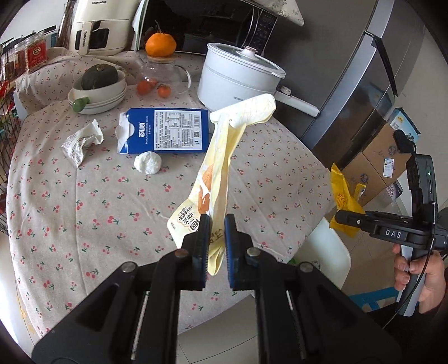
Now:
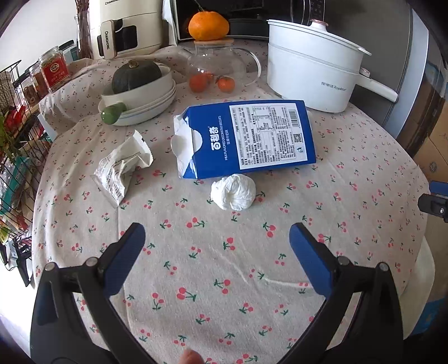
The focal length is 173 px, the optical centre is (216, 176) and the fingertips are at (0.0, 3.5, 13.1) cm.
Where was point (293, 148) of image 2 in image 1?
[192, 140]
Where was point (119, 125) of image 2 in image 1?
[82, 113]
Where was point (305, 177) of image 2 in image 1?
[200, 161]
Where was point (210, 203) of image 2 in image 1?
[133, 169]
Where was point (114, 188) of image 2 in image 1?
[76, 156]
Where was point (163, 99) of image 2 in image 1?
[115, 98]
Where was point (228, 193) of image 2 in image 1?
[143, 162]
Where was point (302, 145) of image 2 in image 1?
[199, 139]
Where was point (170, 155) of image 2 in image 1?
[114, 138]
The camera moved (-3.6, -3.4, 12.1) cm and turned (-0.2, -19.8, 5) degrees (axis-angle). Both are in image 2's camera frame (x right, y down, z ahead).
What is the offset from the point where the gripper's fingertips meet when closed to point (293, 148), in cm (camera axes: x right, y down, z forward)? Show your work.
Same point in image 1: (192, 140)
Lens distortion: too large to triangulate
Depth by eye ≈ 19.7 cm
Right of the camera ≈ 9.5 cm
Down from the camera ≈ -3.5 cm
From the fingertips = (right, down, depth) - fingertips = (9.5, -3.5, 19.7) - (0.0, 3.5, 13.1) = (9.5, -7.0, 6.6) cm
Would the fingertips close on that exact spot? no
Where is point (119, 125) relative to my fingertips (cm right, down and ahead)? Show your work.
Same point in image 1: (82, 113)
Lens distortion: too large to triangulate
Depth by eye ≈ 27.5 cm
Right of the camera ≈ -18.0 cm
Down from the camera ≈ -9.6 cm
From the fingertips = (right, down, depth) - fingertips = (-18.0, -9.6, 27.5) - (0.0, 3.5, 13.1) = (-18.0, -13.1, 14.4) cm
Would the fingertips close on that exact spot? no
